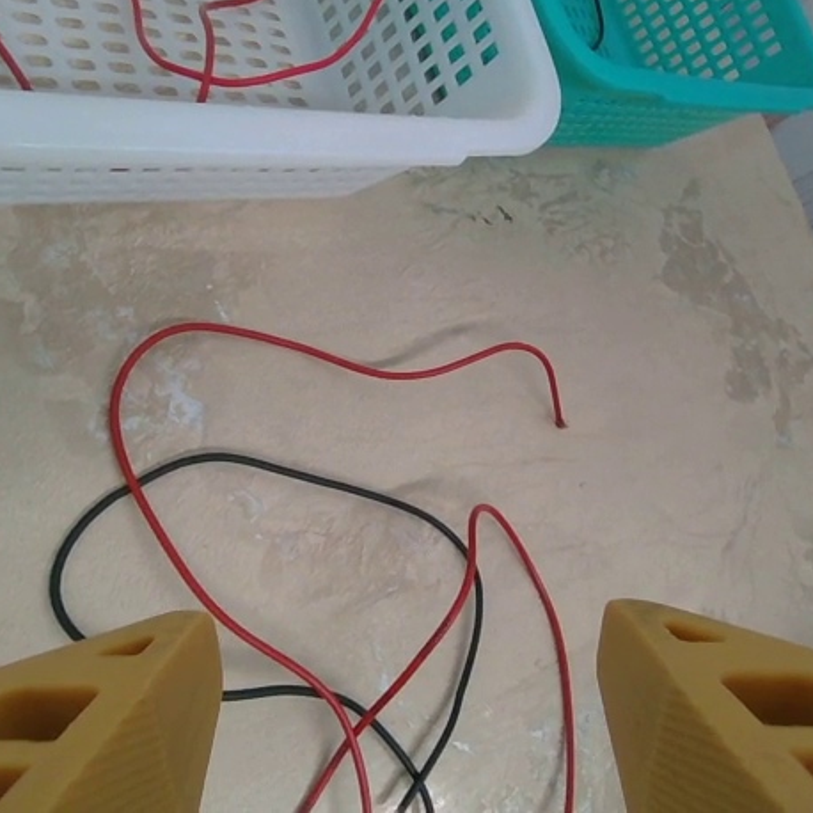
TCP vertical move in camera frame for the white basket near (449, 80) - up
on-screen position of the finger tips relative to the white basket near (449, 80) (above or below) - below
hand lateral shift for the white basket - right: 0.019 m
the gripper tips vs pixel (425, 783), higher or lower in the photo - higher
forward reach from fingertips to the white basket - 0.247 m
